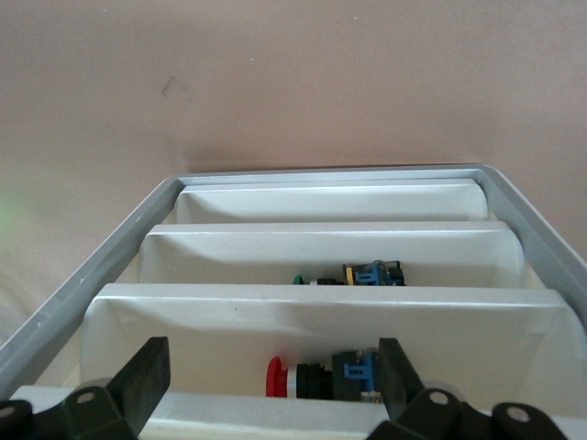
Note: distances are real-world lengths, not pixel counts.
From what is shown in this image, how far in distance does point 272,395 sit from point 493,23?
10.99 inches

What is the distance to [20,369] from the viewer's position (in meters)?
0.162

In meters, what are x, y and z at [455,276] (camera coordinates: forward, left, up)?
(0.248, -0.111, -0.037)

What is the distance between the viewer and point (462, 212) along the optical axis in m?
0.288

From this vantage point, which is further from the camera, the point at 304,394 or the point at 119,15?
the point at 119,15

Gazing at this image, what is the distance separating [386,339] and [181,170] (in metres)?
0.258

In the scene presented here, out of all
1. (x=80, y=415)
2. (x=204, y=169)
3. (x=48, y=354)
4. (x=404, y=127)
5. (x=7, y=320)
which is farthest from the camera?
(x=7, y=320)

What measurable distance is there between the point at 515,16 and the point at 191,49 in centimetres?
23.1

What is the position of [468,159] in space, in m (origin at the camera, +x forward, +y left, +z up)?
(0.292, -0.142, 0.053)

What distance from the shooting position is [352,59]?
0.862ft

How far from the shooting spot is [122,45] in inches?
10.98

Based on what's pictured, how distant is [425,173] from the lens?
0.291 meters

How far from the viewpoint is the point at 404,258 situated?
0.811ft

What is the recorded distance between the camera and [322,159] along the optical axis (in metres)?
0.310

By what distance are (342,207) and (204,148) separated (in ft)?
0.438

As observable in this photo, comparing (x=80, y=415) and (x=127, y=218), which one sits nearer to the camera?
(x=80, y=415)

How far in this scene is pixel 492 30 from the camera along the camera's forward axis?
9.50 inches

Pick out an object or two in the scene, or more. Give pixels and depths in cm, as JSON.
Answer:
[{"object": "red-capped button", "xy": [316, 379], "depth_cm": 20.3}, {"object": "green-capped button", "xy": [353, 276], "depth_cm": 24.7}]
